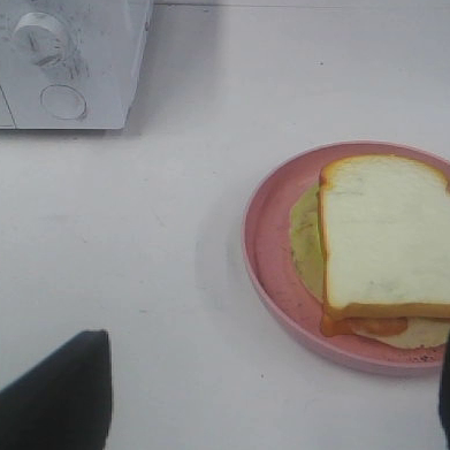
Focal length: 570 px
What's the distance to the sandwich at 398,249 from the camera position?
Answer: 0.394 meters
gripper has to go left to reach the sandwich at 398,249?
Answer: nope
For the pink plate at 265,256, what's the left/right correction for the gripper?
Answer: 0.003 meters left
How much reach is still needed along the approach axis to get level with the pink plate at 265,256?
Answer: 0.300 meters
